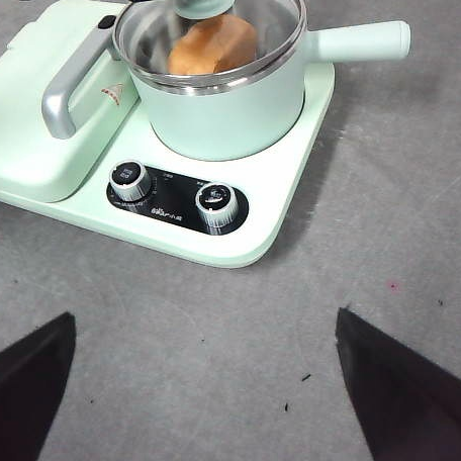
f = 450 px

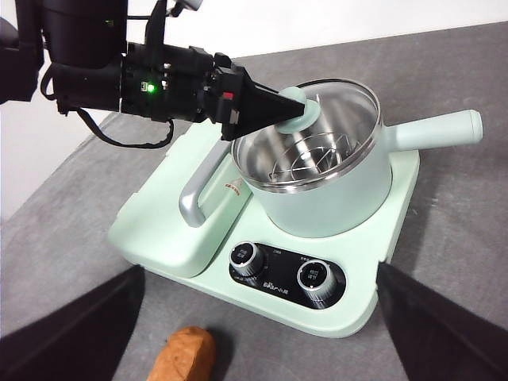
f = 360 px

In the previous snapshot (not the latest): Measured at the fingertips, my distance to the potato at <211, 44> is 30 centimetres.
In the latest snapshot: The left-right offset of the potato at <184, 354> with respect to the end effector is 8 centimetres to the left.
